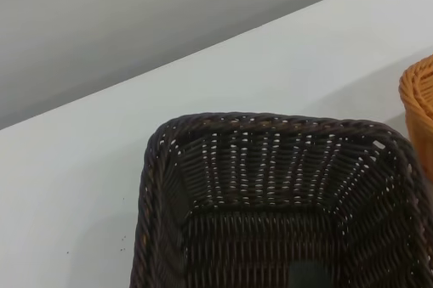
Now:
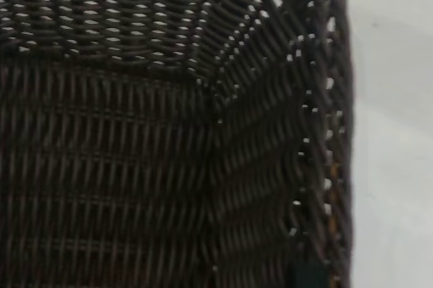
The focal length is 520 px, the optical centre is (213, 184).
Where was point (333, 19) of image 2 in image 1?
[410, 165]
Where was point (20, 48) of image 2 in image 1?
[215, 206]
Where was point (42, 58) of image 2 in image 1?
[228, 210]
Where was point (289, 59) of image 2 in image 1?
[387, 189]
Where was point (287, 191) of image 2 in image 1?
[404, 267]
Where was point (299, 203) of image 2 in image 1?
[413, 273]
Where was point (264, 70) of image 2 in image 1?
[371, 198]
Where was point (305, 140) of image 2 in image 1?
[409, 236]
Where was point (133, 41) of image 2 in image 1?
[282, 192]
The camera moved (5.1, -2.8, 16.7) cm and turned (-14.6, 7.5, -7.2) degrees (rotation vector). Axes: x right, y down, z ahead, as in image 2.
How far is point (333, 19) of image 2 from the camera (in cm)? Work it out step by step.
In image 1: (410, 165)
Lens distortion: small
Without the rotation = (410, 165) rotated by (14.6, -7.5, 7.2) degrees = (350, 53)
Disparity in y = 53 - 19 = 34 px
Pixels from centre = 53 - 184 = -131 px
Depth = (focal length * move down - pixels from centre * move ahead) / disparity = (520 * (-2.8) - (-131) * 16.7) / 34 = (-1456 - (-2187.7)) / 34 = 731.7 / 34 = 21.5 cm
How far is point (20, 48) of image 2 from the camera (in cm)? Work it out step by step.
In image 1: (215, 206)
Lens distortion: small
Without the rotation = (215, 206) rotated by (14.6, -7.5, 7.2) degrees = (151, 67)
Disparity in x = 151 - 20 = 131 px
Pixels from centre = 151 - 213 = -62 px
Depth = (focal length * move right - pixels from centre * move ahead) / disparity = (520 * 5.1 - (-62) * 16.7) / 131 = (2652 - (-1035.4)) / 131 = 3687.4 / 131 = 28.1 cm
